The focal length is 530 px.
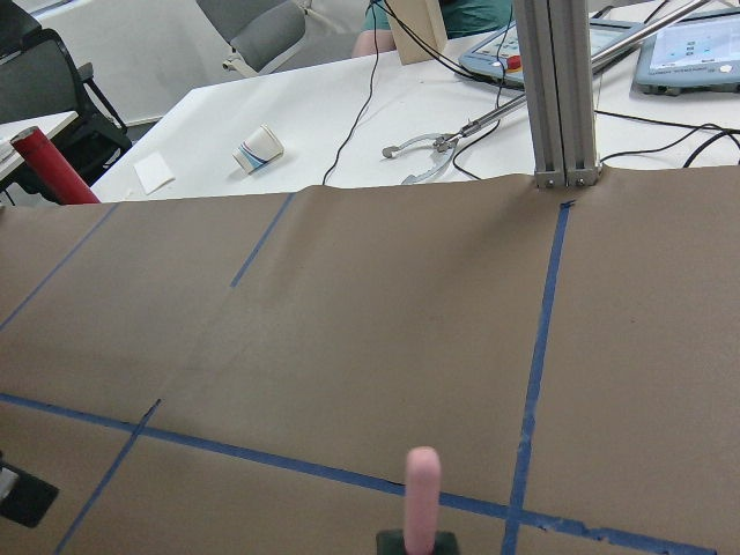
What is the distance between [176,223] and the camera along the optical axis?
0.874 metres

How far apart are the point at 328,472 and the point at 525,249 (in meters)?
0.305

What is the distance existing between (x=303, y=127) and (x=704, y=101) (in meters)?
0.775

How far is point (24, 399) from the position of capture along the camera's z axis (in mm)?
680

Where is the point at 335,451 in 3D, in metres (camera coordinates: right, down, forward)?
(-0.032, 0.157, 0.477)

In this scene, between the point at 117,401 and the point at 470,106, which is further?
the point at 470,106

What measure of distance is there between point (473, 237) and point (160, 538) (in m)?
0.435

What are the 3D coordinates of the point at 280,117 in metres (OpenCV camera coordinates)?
(-0.220, -0.383, 1.293)

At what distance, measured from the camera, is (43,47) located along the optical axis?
220.9 cm

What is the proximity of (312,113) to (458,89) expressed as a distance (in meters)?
0.349

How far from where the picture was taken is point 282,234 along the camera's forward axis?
750 millimetres

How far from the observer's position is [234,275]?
72.0 centimetres

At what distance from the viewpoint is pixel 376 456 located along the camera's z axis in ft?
1.513

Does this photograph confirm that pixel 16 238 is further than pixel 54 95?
No

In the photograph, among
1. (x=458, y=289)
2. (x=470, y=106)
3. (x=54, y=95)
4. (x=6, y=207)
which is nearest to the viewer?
(x=458, y=289)

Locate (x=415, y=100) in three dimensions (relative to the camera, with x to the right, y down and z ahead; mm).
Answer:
(93, -368, 1119)

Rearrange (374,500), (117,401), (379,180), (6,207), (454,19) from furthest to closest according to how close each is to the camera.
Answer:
(454,19) → (6,207) → (379,180) → (117,401) → (374,500)

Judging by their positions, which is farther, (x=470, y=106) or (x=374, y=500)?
(x=470, y=106)

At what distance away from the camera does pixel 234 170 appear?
1.178 meters

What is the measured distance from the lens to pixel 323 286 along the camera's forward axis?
643 millimetres

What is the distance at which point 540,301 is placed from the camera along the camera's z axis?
518 mm

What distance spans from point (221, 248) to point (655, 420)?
58.9cm

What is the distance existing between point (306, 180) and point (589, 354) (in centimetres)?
70.5
